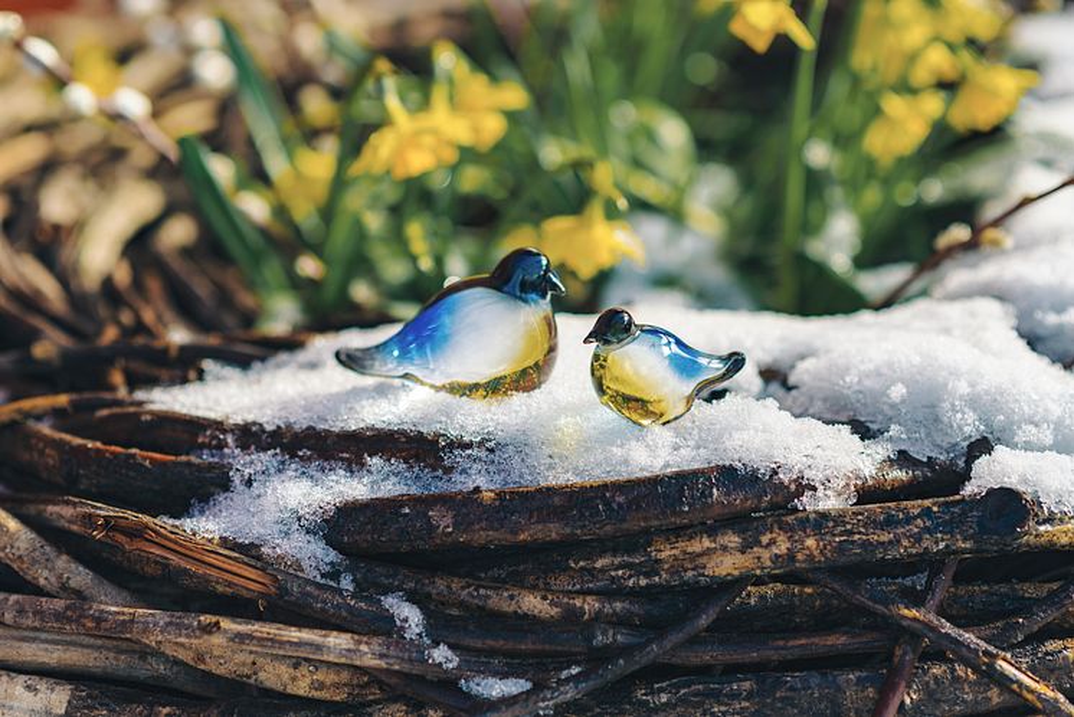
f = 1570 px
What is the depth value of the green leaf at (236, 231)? Approx. 61 centimetres
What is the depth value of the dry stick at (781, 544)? Approx. 40 centimetres
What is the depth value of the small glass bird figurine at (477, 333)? Approx. 44 centimetres
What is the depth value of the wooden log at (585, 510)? Approx. 40 centimetres
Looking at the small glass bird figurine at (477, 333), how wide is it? Approx. 3 centimetres
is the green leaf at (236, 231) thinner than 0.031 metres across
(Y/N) Y
